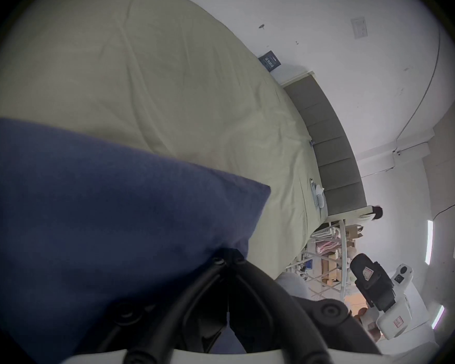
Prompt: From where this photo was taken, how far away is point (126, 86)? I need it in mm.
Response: 86 millimetres

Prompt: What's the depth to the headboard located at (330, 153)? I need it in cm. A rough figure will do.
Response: 85 centimetres

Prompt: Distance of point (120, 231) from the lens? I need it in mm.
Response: 65 millimetres

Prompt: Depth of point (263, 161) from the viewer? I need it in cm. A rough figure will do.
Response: 26 centimetres

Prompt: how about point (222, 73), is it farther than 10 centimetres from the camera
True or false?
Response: true

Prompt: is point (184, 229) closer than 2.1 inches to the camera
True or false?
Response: false

